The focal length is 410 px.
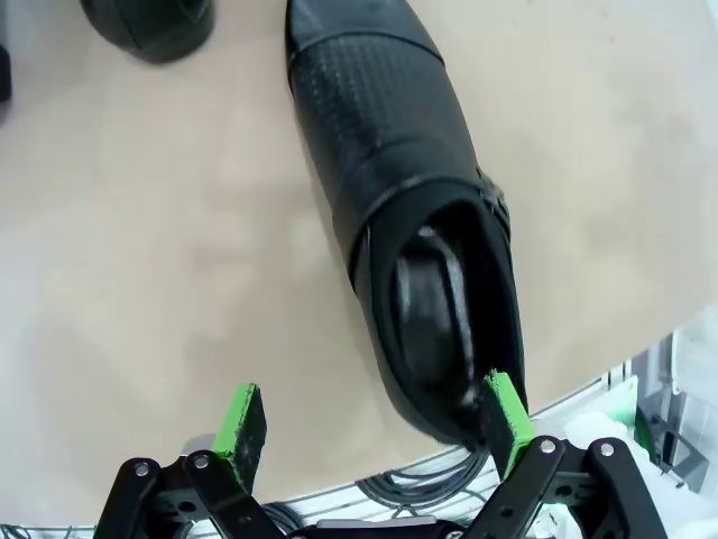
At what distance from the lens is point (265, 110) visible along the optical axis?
0.693ft

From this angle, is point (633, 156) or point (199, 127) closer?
point (199, 127)

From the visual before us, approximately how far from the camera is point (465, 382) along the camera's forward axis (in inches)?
6.78

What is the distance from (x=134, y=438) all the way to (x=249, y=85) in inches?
9.34

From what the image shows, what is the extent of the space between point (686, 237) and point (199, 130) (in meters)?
0.394

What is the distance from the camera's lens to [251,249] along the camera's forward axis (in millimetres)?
224

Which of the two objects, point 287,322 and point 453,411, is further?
point 287,322

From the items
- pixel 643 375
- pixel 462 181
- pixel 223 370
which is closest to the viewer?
pixel 462 181

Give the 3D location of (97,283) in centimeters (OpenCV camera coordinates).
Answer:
(-15.9, 0.6, 21.1)

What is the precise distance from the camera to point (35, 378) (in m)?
0.212

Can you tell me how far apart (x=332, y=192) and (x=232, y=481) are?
0.125 metres

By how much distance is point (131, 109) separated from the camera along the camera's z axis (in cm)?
19.7

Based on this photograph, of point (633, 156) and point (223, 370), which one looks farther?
point (633, 156)

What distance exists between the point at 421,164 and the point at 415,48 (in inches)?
3.28

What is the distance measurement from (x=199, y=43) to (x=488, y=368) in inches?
9.16

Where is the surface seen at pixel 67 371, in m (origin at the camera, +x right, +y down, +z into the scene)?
(-0.193, 0.064, 0.216)

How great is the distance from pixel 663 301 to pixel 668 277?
2.1cm

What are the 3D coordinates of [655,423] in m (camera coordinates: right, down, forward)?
(1.467, 0.738, 1.515)

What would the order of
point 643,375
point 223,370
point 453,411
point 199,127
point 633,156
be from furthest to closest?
point 643,375 > point 633,156 > point 223,370 > point 199,127 > point 453,411

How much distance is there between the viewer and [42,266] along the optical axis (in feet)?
0.663

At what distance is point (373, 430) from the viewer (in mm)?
255

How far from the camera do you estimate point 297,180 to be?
221 millimetres

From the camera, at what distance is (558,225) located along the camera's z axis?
0.252 metres
